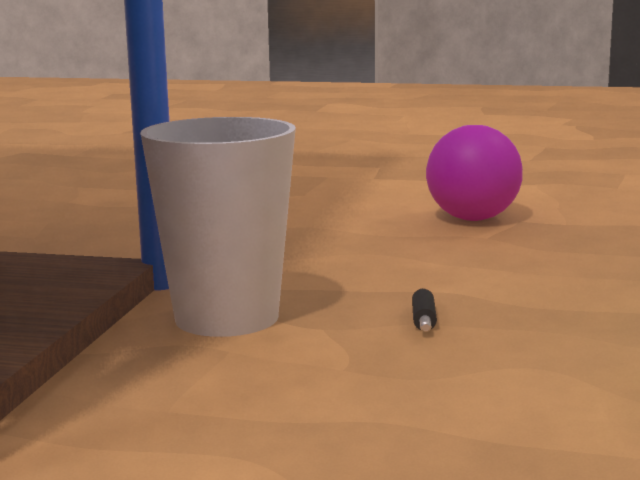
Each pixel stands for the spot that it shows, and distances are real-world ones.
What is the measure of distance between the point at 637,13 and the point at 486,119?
1482mm

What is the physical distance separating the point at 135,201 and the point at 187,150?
0.33 m

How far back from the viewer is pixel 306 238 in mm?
708

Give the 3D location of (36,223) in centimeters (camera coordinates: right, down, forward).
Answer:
(-20.3, -1.2, 75.8)

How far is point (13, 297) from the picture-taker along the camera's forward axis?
553mm

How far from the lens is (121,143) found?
1.05 meters

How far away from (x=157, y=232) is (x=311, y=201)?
226 mm

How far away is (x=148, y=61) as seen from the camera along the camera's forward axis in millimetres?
573

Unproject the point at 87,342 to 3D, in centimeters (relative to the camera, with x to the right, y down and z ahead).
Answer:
(-11.5, 5.1, 52.5)

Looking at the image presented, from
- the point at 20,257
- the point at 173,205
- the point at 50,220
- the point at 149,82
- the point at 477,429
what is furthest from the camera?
the point at 50,220

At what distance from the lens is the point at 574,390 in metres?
0.47

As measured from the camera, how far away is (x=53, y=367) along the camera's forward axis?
49.1 cm

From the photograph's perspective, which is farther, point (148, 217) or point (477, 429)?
point (148, 217)

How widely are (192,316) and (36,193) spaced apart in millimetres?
361

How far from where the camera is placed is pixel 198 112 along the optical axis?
123.3cm

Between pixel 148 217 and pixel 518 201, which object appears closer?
pixel 148 217

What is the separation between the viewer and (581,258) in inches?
25.71
